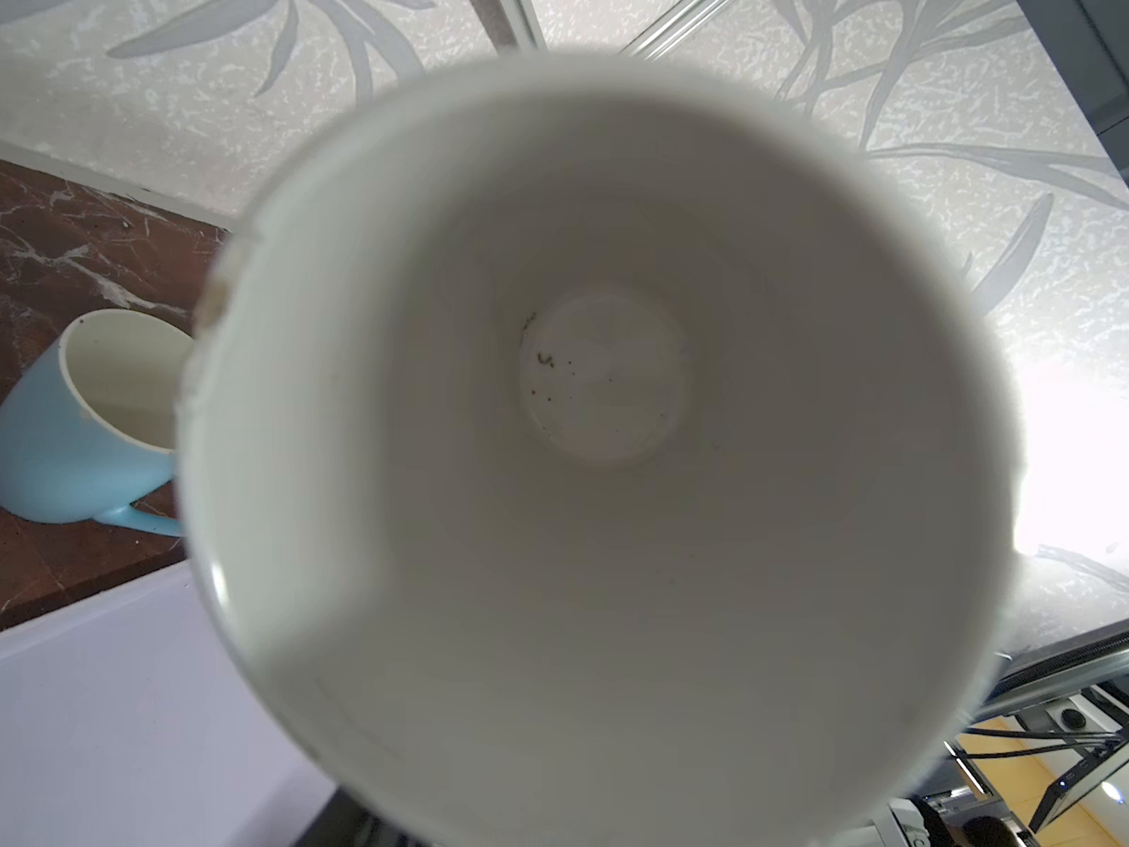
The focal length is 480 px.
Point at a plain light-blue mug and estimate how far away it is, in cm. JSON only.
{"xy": [77, 425], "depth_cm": 21.9}
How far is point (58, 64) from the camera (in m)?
0.355
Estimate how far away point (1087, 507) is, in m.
0.661
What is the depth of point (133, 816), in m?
0.241
